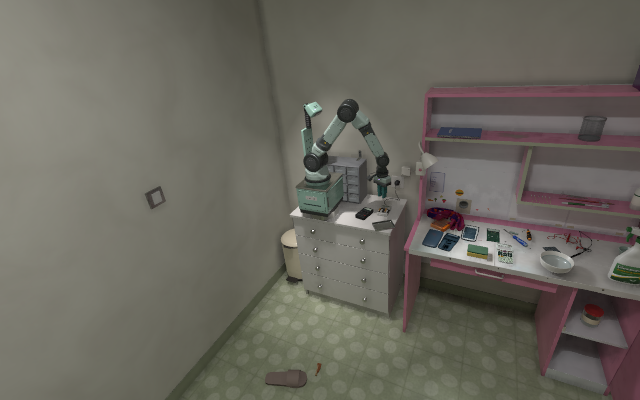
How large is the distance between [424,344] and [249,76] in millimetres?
2015

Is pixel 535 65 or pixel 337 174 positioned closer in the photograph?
pixel 535 65

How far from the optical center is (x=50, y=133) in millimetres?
1118

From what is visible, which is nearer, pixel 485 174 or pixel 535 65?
pixel 535 65

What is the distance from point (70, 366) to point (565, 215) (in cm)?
246.3

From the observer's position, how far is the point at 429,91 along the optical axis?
1645 mm

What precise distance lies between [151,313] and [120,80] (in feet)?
3.619

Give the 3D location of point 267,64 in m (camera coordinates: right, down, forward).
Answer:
(-0.355, -0.916, 2.135)

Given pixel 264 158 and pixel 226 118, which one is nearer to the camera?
pixel 226 118

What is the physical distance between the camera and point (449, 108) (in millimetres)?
1732

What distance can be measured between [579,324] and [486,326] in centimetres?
54.9

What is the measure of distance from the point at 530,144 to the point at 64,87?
1.951 m

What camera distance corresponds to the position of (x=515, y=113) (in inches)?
63.18

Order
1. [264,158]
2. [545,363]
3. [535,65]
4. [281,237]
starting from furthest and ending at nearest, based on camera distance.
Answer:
[281,237] → [264,158] → [545,363] → [535,65]

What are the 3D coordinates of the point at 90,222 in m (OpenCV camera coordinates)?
(-0.928, 0.091, 1.276)

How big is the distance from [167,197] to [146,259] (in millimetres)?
314

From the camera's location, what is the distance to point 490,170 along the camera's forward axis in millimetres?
1785

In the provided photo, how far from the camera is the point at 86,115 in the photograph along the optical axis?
1211mm

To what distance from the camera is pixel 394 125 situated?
193.9 cm

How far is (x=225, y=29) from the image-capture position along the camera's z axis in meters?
1.766

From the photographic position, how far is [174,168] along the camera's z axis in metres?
1.594

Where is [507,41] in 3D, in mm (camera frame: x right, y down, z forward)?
(895, -757, 1507)

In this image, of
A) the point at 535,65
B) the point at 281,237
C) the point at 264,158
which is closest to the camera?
the point at 535,65
